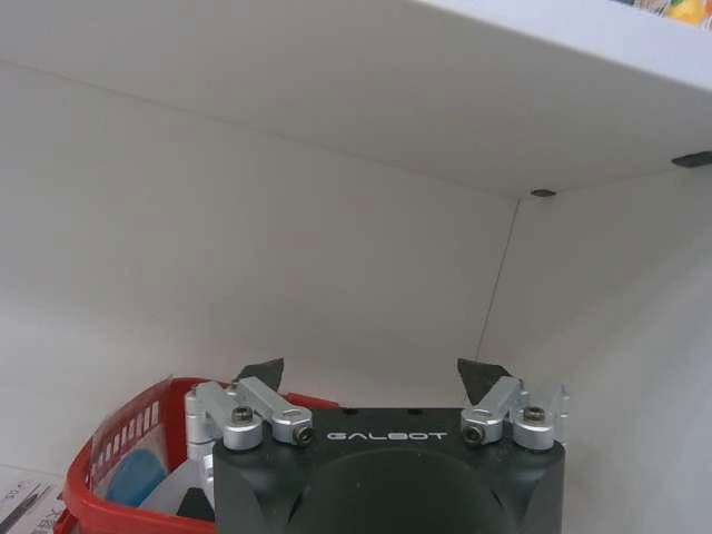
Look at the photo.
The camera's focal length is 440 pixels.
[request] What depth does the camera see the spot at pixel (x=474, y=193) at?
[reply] approximately 381 mm
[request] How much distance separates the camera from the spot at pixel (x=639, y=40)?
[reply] approximately 135 mm
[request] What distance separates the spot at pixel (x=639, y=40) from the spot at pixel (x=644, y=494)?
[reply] approximately 182 mm
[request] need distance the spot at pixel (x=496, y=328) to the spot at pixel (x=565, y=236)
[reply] approximately 103 mm
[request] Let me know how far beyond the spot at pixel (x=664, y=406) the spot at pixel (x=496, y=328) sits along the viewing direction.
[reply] approximately 179 mm
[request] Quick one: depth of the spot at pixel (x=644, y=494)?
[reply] approximately 189 mm
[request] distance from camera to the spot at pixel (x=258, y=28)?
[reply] approximately 176 mm
